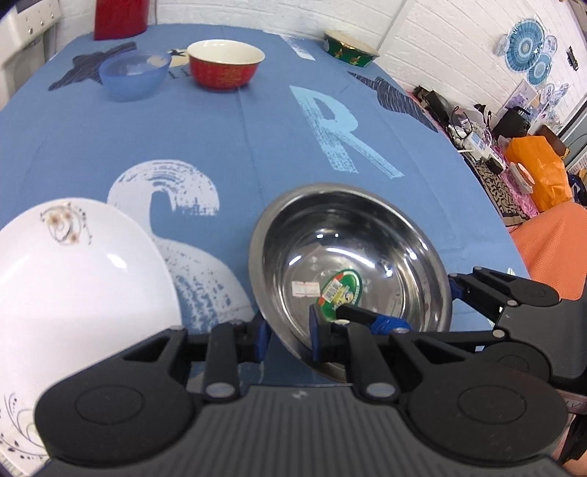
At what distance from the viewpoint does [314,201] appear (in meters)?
0.190

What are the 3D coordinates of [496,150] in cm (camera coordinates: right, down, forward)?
(91.8, -43.9, 100.3)

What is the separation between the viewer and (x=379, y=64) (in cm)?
75.1

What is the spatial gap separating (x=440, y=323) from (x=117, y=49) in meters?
0.647

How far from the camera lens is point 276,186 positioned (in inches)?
10.28

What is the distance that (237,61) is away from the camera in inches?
13.36

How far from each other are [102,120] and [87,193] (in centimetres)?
11.8

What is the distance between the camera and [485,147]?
77.7 centimetres

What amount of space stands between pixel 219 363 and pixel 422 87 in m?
1.113

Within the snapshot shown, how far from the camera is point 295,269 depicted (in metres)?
0.195

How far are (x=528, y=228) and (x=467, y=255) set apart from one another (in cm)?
61.1

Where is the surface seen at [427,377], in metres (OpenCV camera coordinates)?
(0.033, 0.036, 0.061)

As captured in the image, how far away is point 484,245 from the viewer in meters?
0.347

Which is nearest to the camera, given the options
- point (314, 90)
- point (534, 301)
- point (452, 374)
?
point (452, 374)

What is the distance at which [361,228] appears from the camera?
0.211 m

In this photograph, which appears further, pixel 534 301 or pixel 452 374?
pixel 534 301

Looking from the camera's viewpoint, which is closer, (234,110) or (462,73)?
(234,110)
